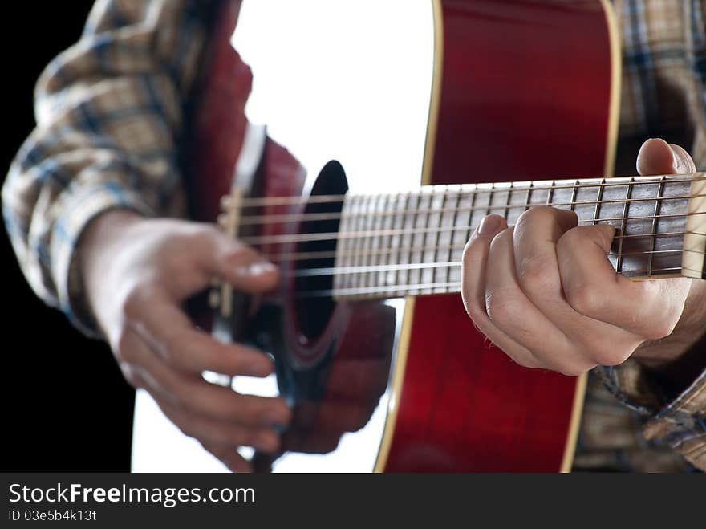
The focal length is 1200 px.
Along the viewing direction, how far away is the shirt cuff at (71, 239) (cm)? Round it.
=> 74 cm
What depth does the camera see the guitar soundhole at (320, 254) at (cm)? Round it.
=> 63 cm
Depth to pixel (648, 124), please. I need it in cm. Round it.
=> 62 cm
Find the depth of pixel (447, 103). I need it in cm. Round it.
=> 60 cm
Is pixel (377, 93) further away from the camera than pixel (232, 79)?
=> nope
How distant is the guitar soundhole at (320, 254) from the shirt cuff at (71, 239) (cm)? Round it.
=> 19 cm
